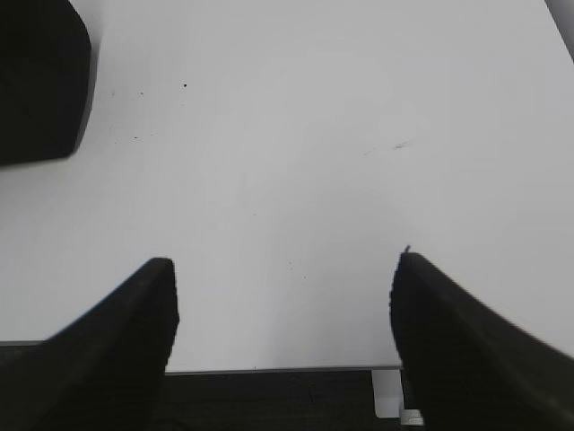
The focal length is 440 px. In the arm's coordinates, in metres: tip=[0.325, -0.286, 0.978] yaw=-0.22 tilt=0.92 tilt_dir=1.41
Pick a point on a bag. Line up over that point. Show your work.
Bag: at (36, 81)
Spot straight below the gripper: (303, 377)
Error right in the picture ≈ -0.216 m
Error up in the picture ≈ 0.232 m
Picture right, in the arm's axes = (cos(yaw), sin(yaw)) = (cos(-0.22), sin(-0.22)) = (0.976, -0.218)
Picture up, in the arm's axes = (-sin(yaw), cos(yaw)) = (0.218, 0.976)
Move = error right * picture right + error up * picture up = -0.216 * (0.976, -0.218) + 0.232 * (0.218, 0.976) = (-0.160, 0.274) m
Goal = tip + move = (0.325, -0.286) + (-0.160, 0.274) = (0.165, -0.012) m
Length of the move = sqrt((-0.160)^2 + 0.274^2) = 0.317 m
Already lined up (within 0.02 m)? 0.317 >= 0.02, so no
